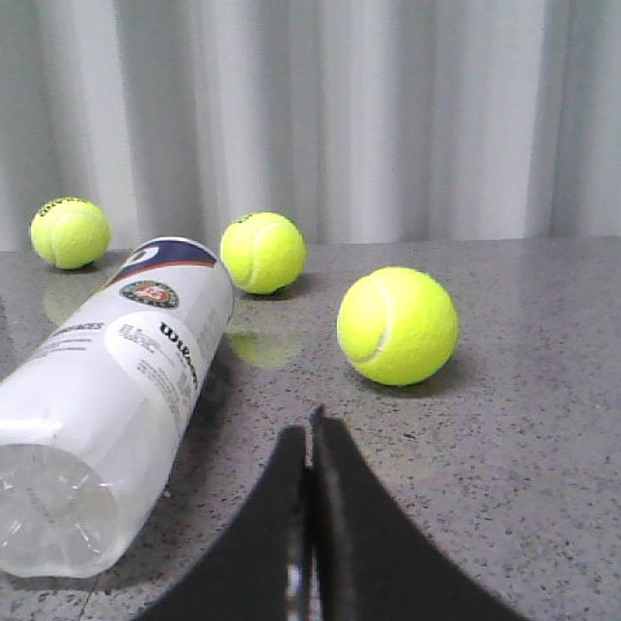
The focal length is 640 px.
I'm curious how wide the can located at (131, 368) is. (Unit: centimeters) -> 6.6cm wide.
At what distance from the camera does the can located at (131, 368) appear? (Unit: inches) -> The can located at (131, 368) sits about 9.8in away.
